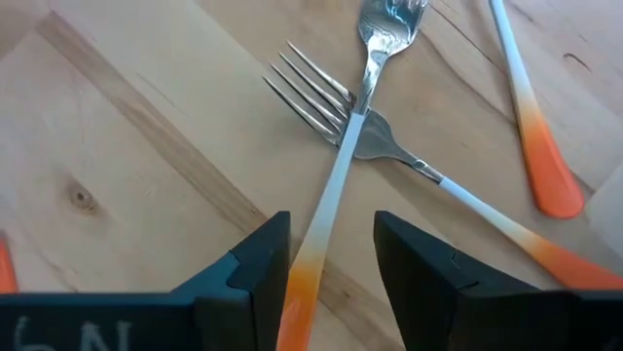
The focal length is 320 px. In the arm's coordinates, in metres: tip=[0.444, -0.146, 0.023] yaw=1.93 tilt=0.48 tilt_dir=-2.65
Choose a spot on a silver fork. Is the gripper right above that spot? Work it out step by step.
Silver fork: pixel (341, 160)
Where the gripper would land: (338, 226)
Gap right in the picture ≈ 0.001 m
Gap up in the picture ≈ 0.028 m
Picture right, in the arm's axes = (cos(yaw), sin(yaw)) = (cos(1.93), sin(1.93)) = (-0.352, 0.936)
Picture up, in the arm's axes = (-sin(yaw), cos(yaw)) = (-0.936, -0.352)
Move = gap right · picture right + gap up · picture up = 0.001 · (-0.352, 0.936) + 0.028 · (-0.936, -0.352) = (-0.027, -0.009) m
New position = tip + move = (0.444, -0.146) + (-0.027, -0.009) = (0.417, -0.155) m
Length of the move = √((-0.027)² + (-0.009)²) = 0.028 m
Lined up (within 0.02 m)? 0.028 ≥ 0.02, so no
